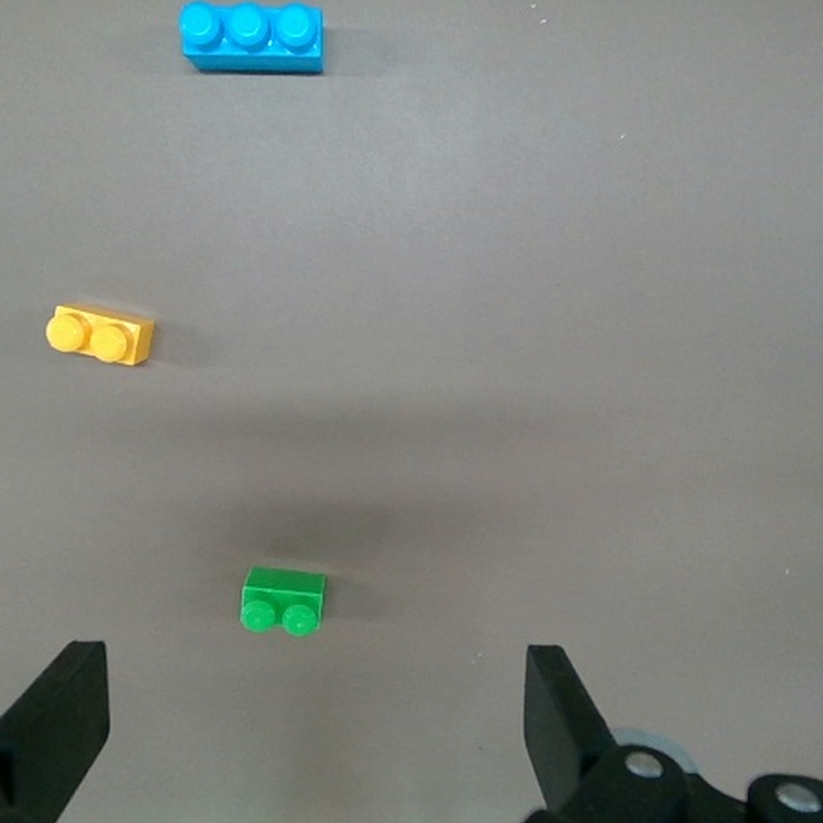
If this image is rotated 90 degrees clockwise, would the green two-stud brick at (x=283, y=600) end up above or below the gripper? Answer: above
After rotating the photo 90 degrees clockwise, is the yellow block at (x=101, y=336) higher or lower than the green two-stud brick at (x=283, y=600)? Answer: higher
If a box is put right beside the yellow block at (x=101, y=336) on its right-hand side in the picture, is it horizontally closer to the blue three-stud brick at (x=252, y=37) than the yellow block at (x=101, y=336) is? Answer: yes
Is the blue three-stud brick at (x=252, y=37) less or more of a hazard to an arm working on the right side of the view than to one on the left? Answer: less
